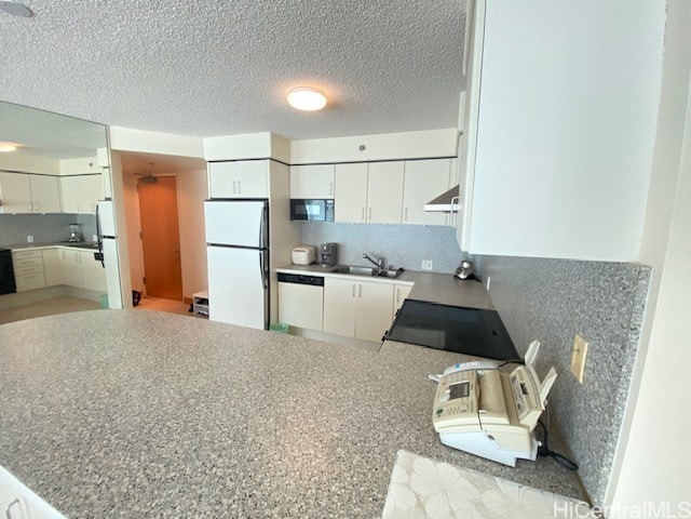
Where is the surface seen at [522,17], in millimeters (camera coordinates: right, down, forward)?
(330, -451, 511)

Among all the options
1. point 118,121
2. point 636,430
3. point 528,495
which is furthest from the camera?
point 118,121

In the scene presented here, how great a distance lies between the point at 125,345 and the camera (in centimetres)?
123

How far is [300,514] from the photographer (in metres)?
0.55

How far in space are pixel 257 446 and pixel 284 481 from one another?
0.13 metres

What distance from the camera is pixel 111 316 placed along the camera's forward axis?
1.57 m

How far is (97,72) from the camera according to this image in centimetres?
170

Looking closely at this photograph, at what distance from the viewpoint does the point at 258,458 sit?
0.67 m

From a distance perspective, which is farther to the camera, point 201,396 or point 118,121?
point 118,121

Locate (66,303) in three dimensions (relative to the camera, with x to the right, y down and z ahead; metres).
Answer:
(-3.51, 0.55, 3.45)

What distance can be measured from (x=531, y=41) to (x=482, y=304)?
1868 mm

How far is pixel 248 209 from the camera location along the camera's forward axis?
9.73ft

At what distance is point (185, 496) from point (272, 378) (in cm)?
44

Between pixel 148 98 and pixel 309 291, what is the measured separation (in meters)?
2.17

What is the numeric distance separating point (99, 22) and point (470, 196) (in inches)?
70.1

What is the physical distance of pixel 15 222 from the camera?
3.04 metres

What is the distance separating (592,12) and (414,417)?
3.31 ft

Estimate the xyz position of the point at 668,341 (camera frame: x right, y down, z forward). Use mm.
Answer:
(537, 135, 454)

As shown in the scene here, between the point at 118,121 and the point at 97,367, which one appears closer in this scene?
the point at 97,367

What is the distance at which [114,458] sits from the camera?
0.66 metres

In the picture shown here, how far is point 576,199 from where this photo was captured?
0.54 m

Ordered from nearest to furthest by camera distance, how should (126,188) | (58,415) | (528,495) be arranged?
1. (528,495)
2. (58,415)
3. (126,188)

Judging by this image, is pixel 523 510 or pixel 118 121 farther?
pixel 118 121
